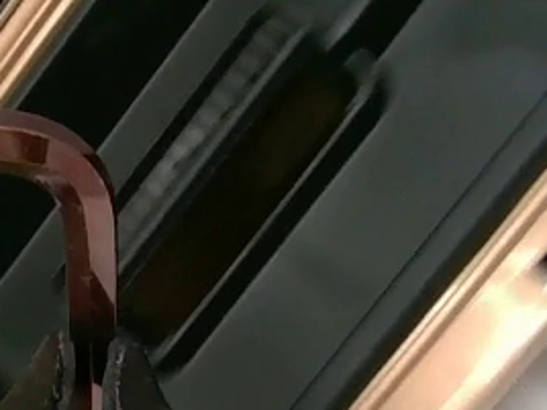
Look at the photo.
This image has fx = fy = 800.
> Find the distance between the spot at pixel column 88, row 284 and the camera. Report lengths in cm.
Approximately 12.6 cm
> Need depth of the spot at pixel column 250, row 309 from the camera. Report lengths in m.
Approximately 0.294 m
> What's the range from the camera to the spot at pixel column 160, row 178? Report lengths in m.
Approximately 0.276 m
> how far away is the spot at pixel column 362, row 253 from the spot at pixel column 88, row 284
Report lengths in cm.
Approximately 16.9 cm
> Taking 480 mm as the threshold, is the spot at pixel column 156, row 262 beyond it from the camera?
Nope
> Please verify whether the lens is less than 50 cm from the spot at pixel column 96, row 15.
Yep
